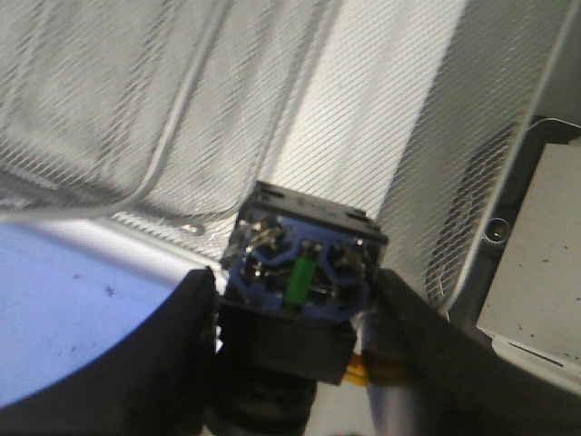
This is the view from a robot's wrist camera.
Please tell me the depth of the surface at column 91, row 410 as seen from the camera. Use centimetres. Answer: About 6.1 cm from the camera.
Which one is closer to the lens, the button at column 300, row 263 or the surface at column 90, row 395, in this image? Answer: Looks like the surface at column 90, row 395.
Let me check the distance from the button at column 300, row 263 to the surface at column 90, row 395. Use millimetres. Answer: 54 mm
